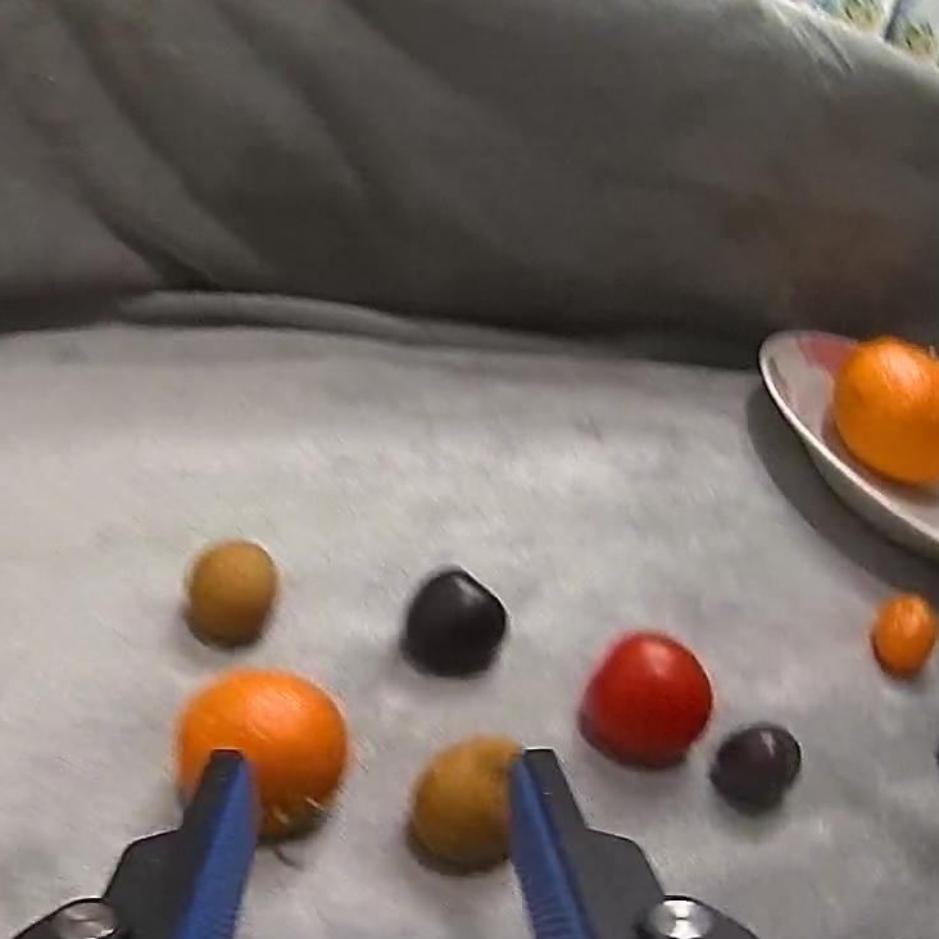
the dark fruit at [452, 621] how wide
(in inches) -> Roughly 1.0 in
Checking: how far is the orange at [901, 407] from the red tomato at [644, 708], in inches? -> Roughly 8.3 in
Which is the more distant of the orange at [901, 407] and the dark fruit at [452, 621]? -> The orange
